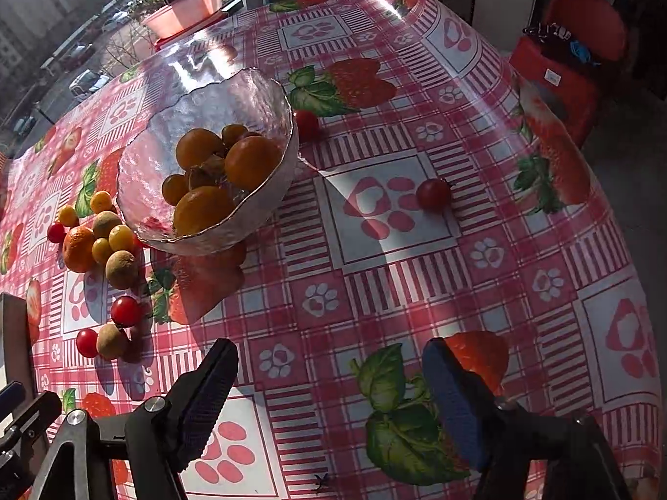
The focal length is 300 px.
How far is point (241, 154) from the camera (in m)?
0.16
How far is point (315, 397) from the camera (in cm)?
14.4
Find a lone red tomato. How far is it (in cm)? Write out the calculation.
Position in the image: (433, 194)
Opposite edges: (433, 178), (433, 213)
Size in pixels = 213 - 178 = 35 px
True size: about 1.9 cm
Distance from the camera = focal length * true size / size in pixels = 300 * 1.9 / 35 = 16.3 cm
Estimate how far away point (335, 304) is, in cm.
15.9
